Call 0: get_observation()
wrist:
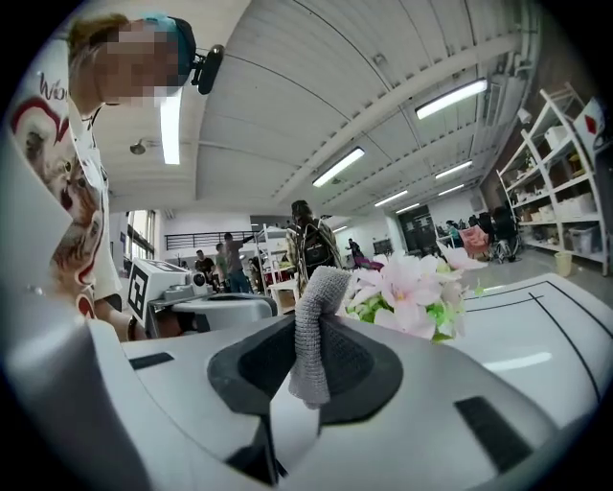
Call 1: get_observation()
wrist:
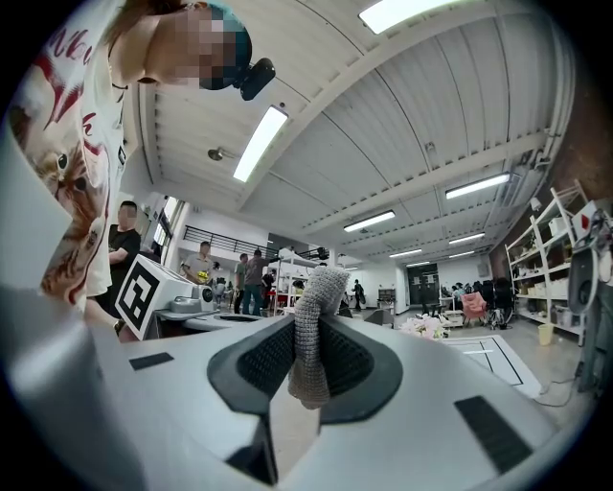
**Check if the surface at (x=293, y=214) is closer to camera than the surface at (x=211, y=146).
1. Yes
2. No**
2

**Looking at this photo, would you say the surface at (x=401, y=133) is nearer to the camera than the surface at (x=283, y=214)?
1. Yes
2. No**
1

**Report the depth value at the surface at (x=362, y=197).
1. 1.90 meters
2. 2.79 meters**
2

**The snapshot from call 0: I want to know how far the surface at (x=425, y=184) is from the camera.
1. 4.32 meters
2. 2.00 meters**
1

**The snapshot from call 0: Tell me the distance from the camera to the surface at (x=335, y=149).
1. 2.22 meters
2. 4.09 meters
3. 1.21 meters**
1

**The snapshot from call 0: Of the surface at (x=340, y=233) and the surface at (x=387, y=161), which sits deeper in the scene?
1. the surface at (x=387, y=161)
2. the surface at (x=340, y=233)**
2

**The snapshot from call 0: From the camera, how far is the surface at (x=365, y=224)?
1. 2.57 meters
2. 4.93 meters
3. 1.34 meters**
2

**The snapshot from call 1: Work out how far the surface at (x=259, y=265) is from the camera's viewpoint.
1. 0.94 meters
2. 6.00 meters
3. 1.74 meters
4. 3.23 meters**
4

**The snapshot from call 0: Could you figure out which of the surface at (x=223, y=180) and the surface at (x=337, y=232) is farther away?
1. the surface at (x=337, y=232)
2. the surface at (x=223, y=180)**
1

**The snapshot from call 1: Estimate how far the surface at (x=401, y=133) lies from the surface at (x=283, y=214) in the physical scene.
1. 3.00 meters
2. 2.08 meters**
1

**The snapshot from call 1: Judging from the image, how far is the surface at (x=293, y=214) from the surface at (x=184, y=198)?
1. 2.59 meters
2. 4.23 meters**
1

